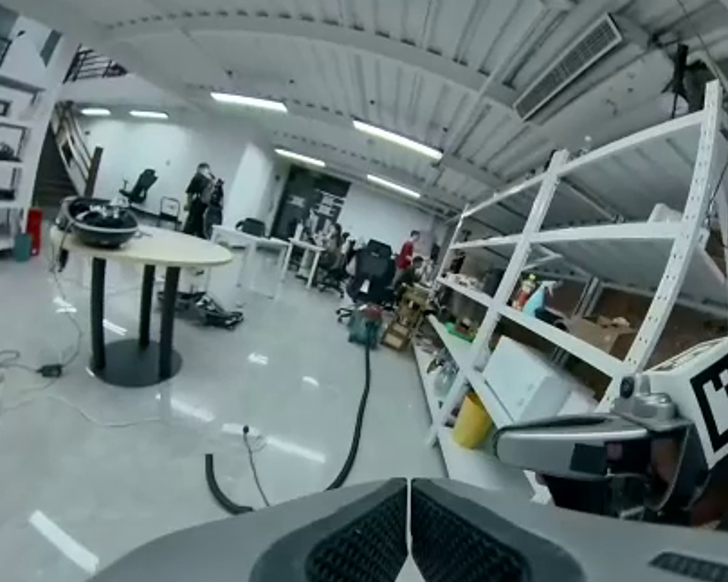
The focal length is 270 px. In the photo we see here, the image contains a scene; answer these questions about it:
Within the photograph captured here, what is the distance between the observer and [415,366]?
2965mm

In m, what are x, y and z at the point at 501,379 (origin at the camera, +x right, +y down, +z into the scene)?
(0.664, 0.414, 1.153)

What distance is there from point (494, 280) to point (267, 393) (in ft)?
5.890

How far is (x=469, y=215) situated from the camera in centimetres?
312.3

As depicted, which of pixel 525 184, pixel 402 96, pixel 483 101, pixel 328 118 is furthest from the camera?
pixel 328 118

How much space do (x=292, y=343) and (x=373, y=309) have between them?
39.91 inches

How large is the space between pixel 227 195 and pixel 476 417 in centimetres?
634.6

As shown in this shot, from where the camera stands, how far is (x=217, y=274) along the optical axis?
3.940 m

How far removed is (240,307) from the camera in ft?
9.849

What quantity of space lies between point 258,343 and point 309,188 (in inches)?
215.84

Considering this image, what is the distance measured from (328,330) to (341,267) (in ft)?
6.980

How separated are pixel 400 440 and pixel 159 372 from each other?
1577 millimetres

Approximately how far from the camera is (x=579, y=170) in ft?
3.736

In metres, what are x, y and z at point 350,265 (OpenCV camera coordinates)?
(-0.248, -0.463, 5.071)

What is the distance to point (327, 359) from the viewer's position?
2.435 meters

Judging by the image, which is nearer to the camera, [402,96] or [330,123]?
[402,96]

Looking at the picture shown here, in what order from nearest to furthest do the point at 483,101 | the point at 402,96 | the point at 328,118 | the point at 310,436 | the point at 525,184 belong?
the point at 310,436
the point at 525,184
the point at 483,101
the point at 402,96
the point at 328,118

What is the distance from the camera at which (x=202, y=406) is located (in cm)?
132.8

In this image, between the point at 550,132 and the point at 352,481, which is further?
the point at 550,132

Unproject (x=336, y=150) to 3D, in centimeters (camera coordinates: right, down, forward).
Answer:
(-68.3, -321.5, 615.0)

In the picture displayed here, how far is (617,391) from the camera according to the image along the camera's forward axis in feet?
1.699

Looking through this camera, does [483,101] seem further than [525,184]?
Yes

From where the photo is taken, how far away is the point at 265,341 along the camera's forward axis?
238.0 centimetres
